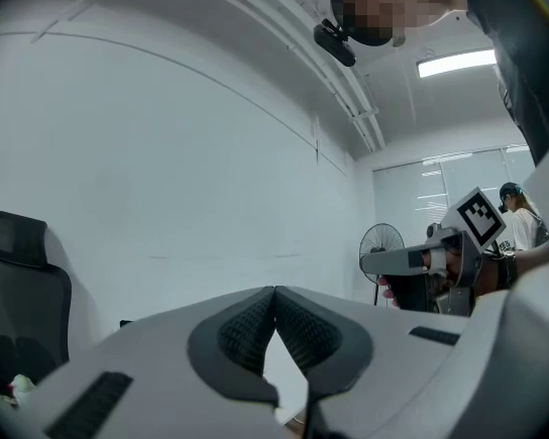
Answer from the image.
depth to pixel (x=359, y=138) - 8 feet.
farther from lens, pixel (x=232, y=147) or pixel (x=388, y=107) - Pixel (x=388, y=107).
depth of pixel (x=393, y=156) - 6 feet.
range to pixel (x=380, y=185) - 7 feet.
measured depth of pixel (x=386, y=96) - 6 feet.
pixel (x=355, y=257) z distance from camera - 7 feet.
